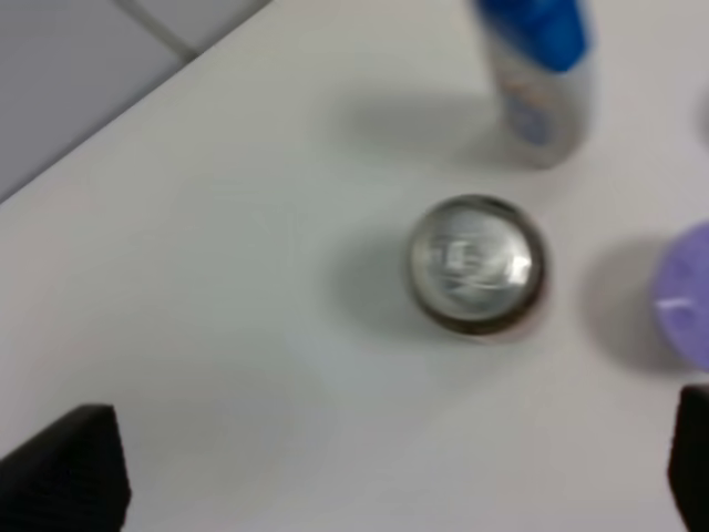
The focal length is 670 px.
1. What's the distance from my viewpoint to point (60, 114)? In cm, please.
approximately 47.4 cm
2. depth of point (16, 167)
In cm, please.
approximately 49.3 cm
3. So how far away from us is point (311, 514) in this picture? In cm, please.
approximately 39.0 cm
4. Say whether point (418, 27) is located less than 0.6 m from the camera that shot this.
yes
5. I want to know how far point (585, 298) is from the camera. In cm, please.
approximately 36.9 cm
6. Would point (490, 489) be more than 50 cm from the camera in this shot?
no
